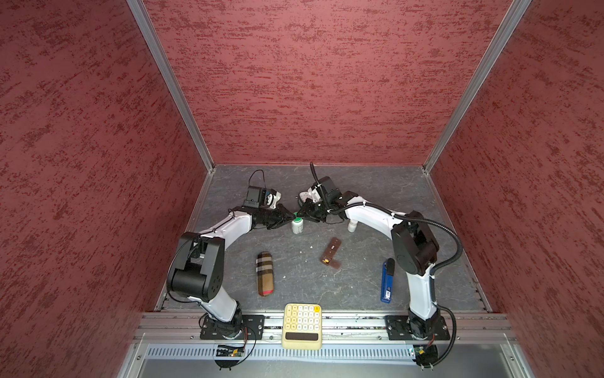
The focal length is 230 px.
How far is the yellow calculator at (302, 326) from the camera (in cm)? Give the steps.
Actual span ≈ 12.9 cm
Endpoints: (282, 326), (322, 326)
Apparent span = 322 - 282 = 40 px
Depth = focal length × actual span / apparent span = 230 × 12.9 / 40 = 74.2 cm
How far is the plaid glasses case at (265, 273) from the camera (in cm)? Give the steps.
Actual span ≈ 16.0 cm
Endpoints: (264, 251), (266, 295)
Apparent span = √((266 - 264)² + (295 - 251)²) = 44 px
Depth = focal length × actual span / apparent span = 230 × 16.0 / 44 = 83.6 cm
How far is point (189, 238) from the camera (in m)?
0.487
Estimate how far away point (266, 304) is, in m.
0.809
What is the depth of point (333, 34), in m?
0.775
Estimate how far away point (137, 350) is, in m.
0.725
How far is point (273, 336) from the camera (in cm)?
74.9
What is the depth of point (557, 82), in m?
0.616
